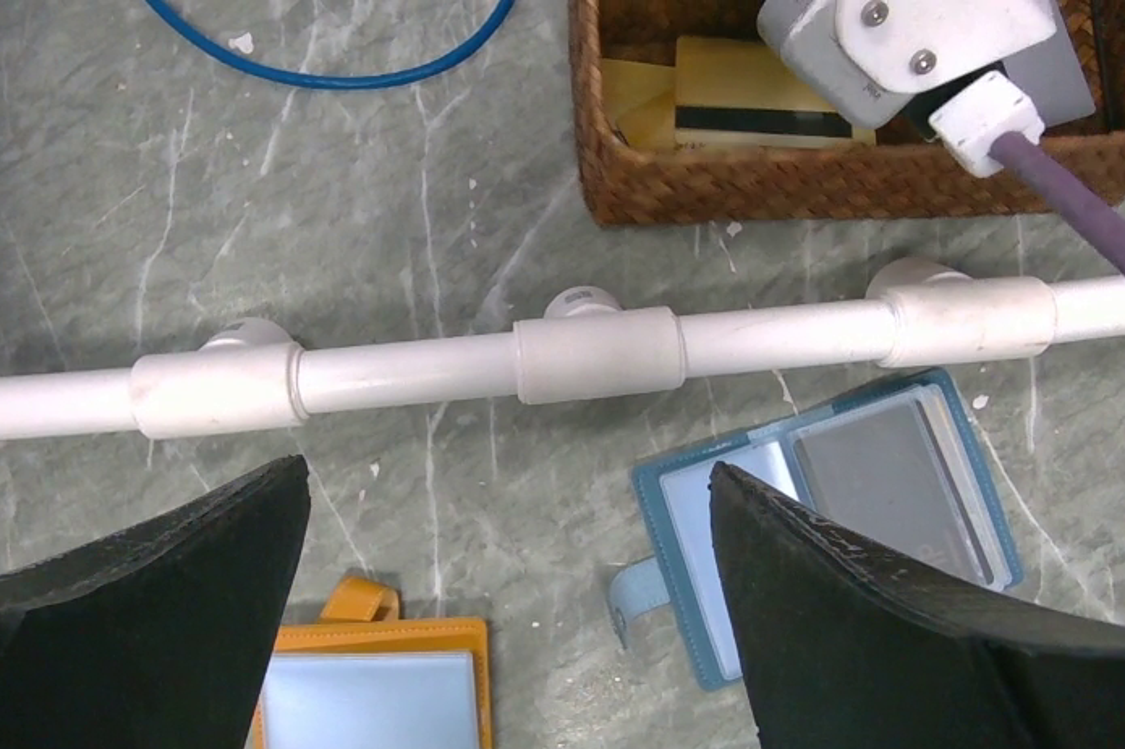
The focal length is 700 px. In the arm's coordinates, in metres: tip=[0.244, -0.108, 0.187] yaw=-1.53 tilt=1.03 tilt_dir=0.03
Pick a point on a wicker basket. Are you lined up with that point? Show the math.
Wicker basket: pixel (897, 178)
Where the gripper would land if it went straight down: (516, 486)
Gap right in the image ≈ 0.156 m
Gap up in the image ≈ 0.129 m
Image right, in the arm's axes = (cos(yaw), sin(yaw)) = (cos(-1.53), sin(-1.53)) = (0.041, -0.999)
Image up, in the arm's axes = (-sin(yaw), cos(yaw)) = (0.999, 0.041)
Move = gap right × image right + gap up × image up = 0.156 × (0.041, -0.999) + 0.129 × (0.999, 0.041) = (0.135, -0.151) m
New position = tip + move = (0.244, -0.108) + (0.135, -0.151) = (0.379, -0.259) m
Distance to move = √(0.135² + (-0.151)²) = 0.203 m
Lined up (within 0.02 m)? 0.203 ≥ 0.02, so no
